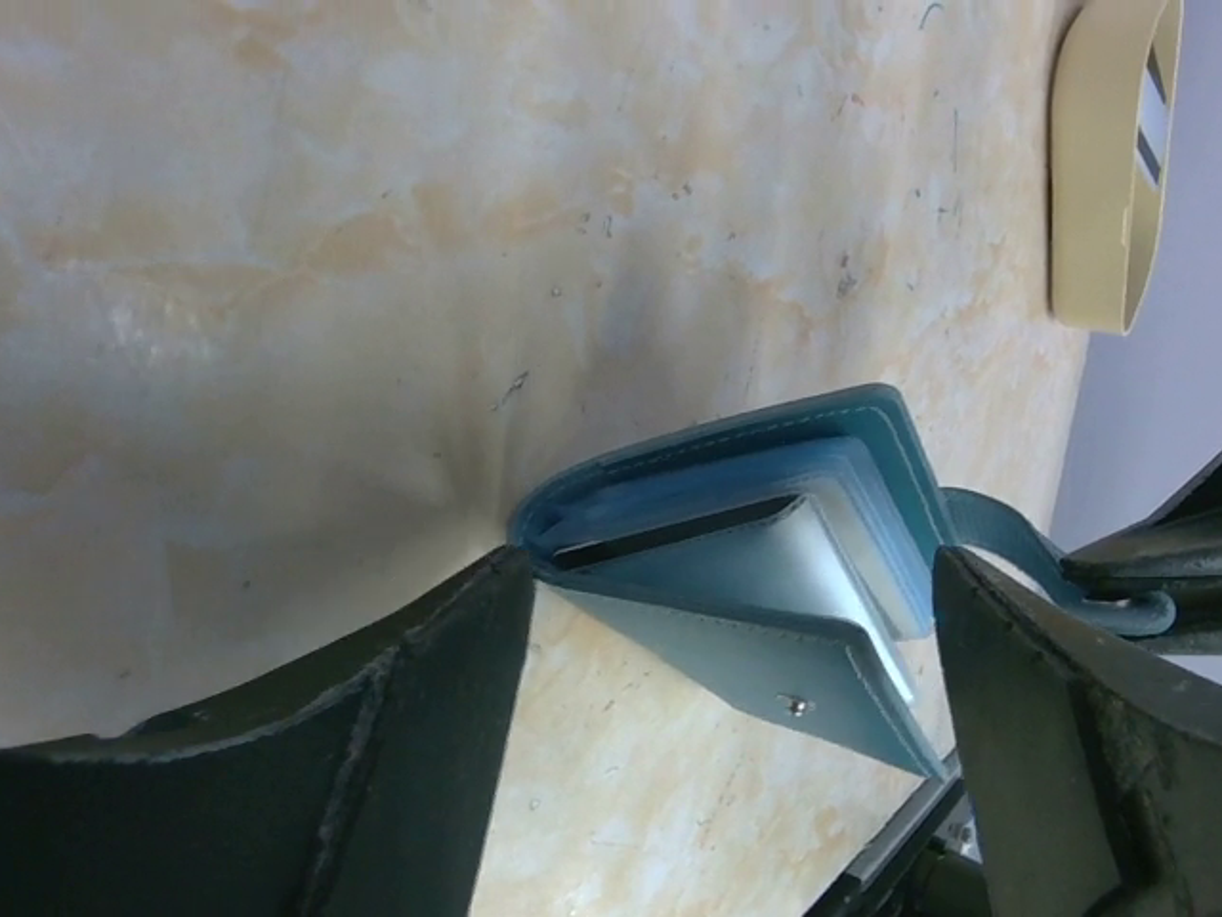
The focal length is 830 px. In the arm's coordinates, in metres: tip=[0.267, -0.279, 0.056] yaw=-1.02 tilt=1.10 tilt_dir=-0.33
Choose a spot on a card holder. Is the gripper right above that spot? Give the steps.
Card holder: pixel (747, 572)
Spot straight below the gripper: (729, 565)
Error right in the image ≈ 0.000 m
Error up in the image ≈ 0.000 m
Image right, in the arm's axes = (cos(yaw), sin(yaw)) = (cos(-1.02), sin(-1.02)) = (0.523, -0.852)
Image up, in the arm's axes = (-sin(yaw), cos(yaw)) = (0.852, 0.523)
Move = error right · image right + error up · image up = 0.000 · (0.523, -0.852) + 0.000 · (0.852, 0.523) = (0.000, 0.000) m
New position = tip + move = (0.267, -0.279) + (0.000, 0.000) = (0.267, -0.279) m
Length of the move = √(0.000² + 0.000²) = 0.000 m
Lined up (within 0.02 m)? 0.000 < 0.02, so yes
